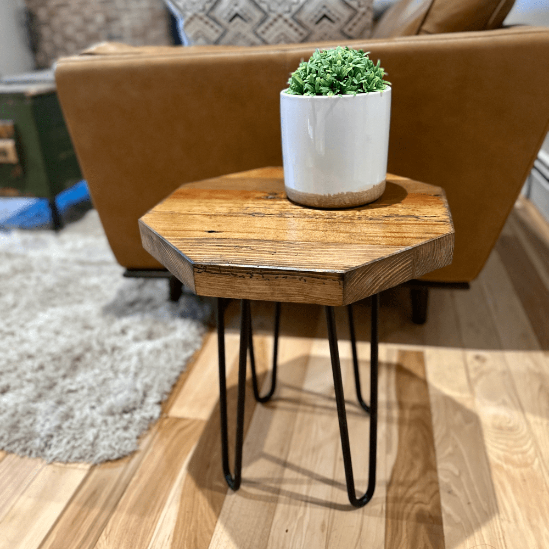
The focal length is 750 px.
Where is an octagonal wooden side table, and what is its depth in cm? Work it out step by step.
Location: (295, 266)
Endpoints: (144, 247), (449, 263)
Size in the image = √((449 - 144)² + (263 - 247)²) = 305 px
Real size ≈ 40.3 cm
Distance from the camera = focal length · real size / size in the image = 750 · 40.3 / 305 = 99.1 cm
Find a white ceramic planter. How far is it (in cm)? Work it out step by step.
Location: (335, 147)
Endpoints: (318, 207), (350, 95)
Size in the image = √((350 - 318)² + (207 - 95)²) = 116 px
Real size ≈ 15.9 cm
Distance from the camera = focal length · real size / size in the image = 750 · 15.9 / 116 = 102.8 cm
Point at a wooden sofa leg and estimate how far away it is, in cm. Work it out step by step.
Location: (419, 303)
Endpoints: (419, 286), (419, 323)
Size in the image = 323 - 286 = 37 px
Real size ≈ 8.1 cm
Distance from the camera = focal length · real size / size in the image = 750 · 8.1 / 37 = 164.2 cm
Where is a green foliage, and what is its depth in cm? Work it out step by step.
Location: (337, 73)
Endpoints: (290, 77), (385, 72)
Size in the image = √((385 - 290)² + (77 - 72)²) = 95 px
Real size ≈ 12.7 cm
Distance from the camera = focal length · real size / size in the image = 750 · 12.7 / 95 = 100.3 cm
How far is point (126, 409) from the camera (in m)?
1.379
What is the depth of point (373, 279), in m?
0.928
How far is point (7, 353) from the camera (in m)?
1.566
